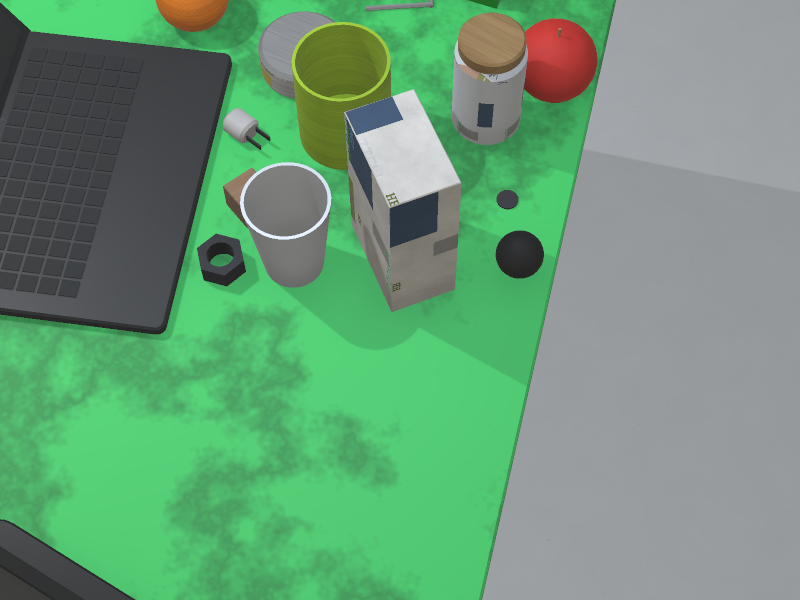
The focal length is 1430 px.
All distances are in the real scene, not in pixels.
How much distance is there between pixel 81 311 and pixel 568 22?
0.518m

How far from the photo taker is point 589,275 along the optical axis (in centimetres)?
199.7

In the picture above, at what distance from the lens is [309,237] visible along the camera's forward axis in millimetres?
1187

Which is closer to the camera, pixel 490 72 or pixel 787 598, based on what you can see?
pixel 490 72

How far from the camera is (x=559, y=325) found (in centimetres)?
196.0

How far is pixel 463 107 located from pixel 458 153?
0.177 ft

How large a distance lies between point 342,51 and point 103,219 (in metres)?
0.266

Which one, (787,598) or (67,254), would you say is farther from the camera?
(787,598)

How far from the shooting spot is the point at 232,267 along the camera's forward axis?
1.260m

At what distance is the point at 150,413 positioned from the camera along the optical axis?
121.6 centimetres

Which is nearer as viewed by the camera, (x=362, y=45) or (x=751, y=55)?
(x=362, y=45)

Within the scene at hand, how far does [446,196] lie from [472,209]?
18.7 centimetres

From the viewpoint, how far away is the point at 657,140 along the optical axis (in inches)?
82.84

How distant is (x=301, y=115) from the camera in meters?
1.292

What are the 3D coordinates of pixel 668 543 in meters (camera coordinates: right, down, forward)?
(0.341, 0.309, 1.812)

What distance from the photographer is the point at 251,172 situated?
129.2 centimetres

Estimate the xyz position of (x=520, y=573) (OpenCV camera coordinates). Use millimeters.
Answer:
(152, 344, 1795)
